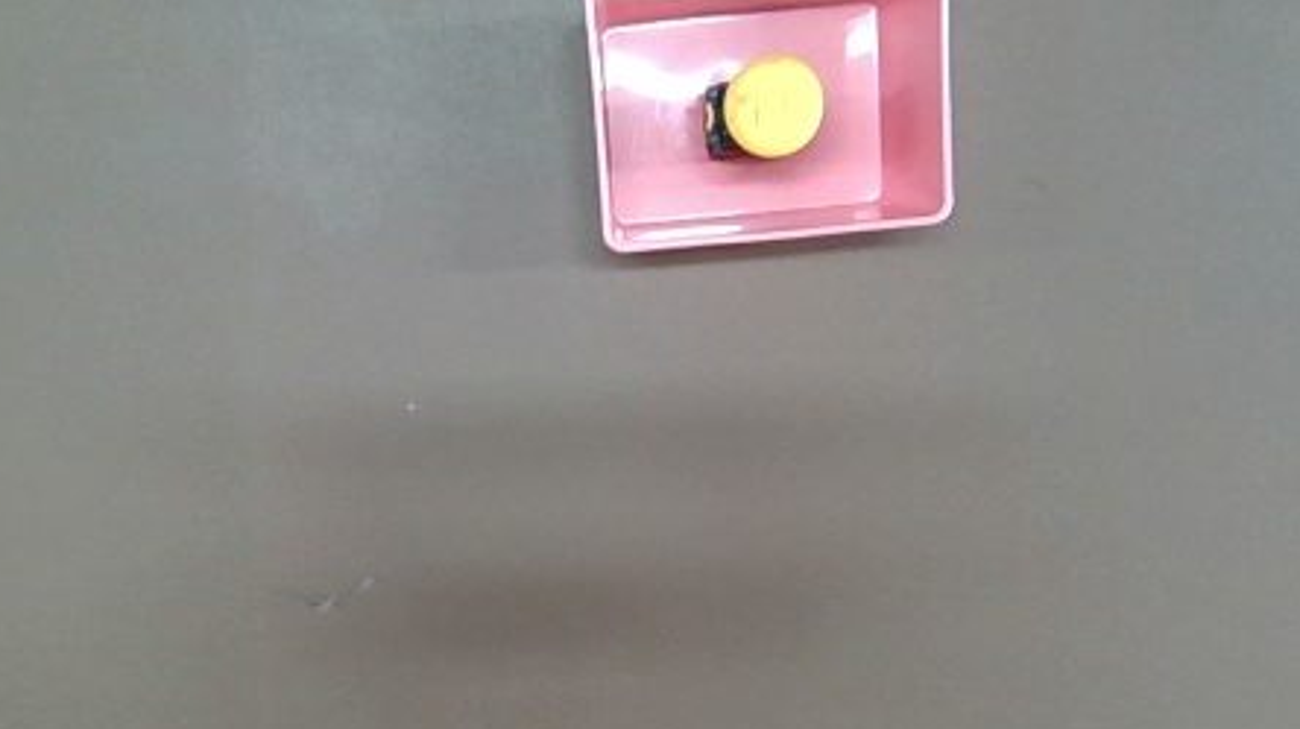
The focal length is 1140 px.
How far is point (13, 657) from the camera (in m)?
0.585
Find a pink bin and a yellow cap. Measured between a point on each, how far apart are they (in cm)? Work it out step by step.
Pink bin: at (862, 13), depth ≈ 51.3 cm
Yellow cap: at (771, 101), depth ≈ 44.4 cm
Difference in the image plane ≈ 8.5 cm
Depth difference = 51.3 − 44.4 = 6.9 cm
Total distance = √(difference in the image plane² + depth difference²) = √(8.5² + 6.9²) = 10.9 cm
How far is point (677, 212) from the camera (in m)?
0.534
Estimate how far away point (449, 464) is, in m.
0.561
